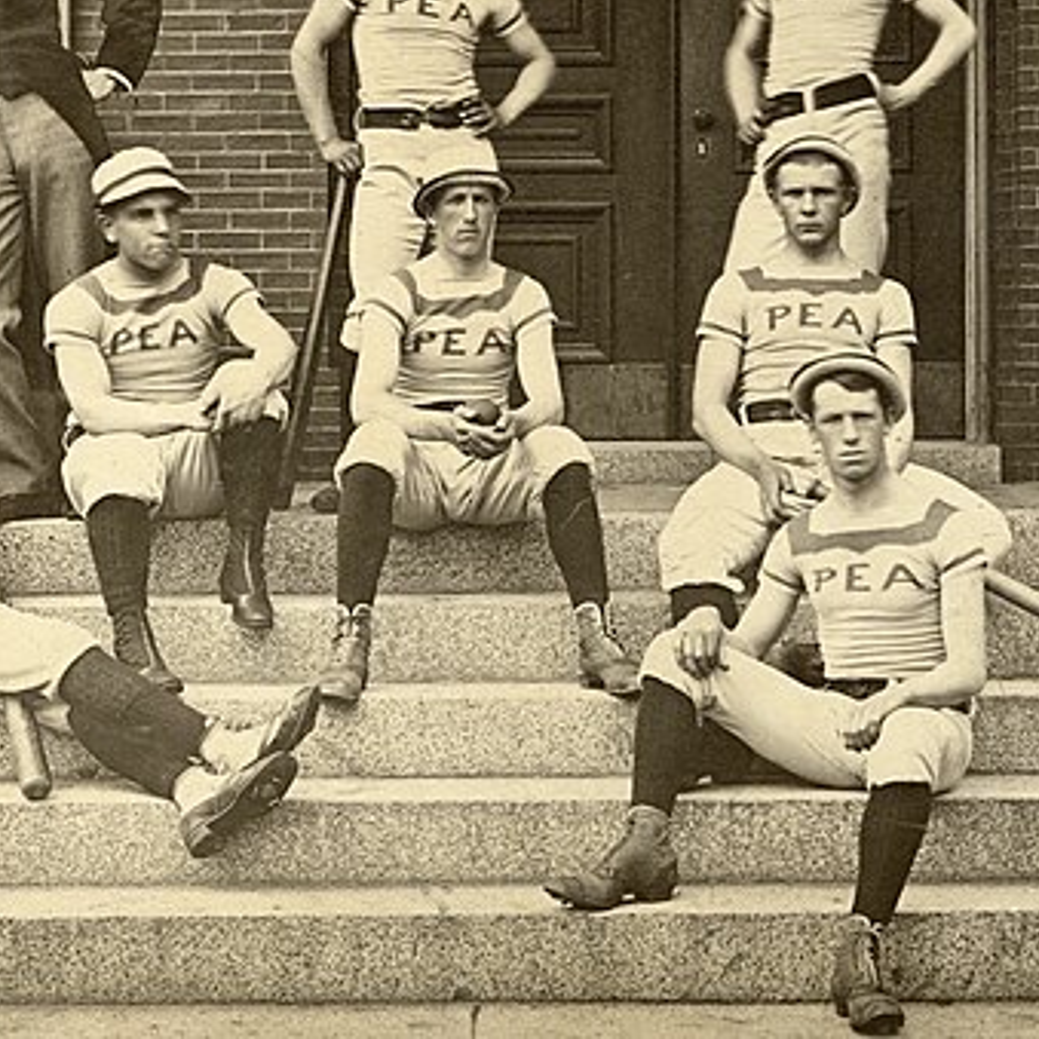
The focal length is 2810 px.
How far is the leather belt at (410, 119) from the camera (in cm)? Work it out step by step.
Opposite edges: (357, 119), (460, 118)
Real size: about 30.9 cm
Apparent size = sqrt((460 - 357)^2 + (119 - 118)^2) = 103 px
Depth = focal length * real size / apparent size = 2810 * 30.9 / 103 = 843.0 cm
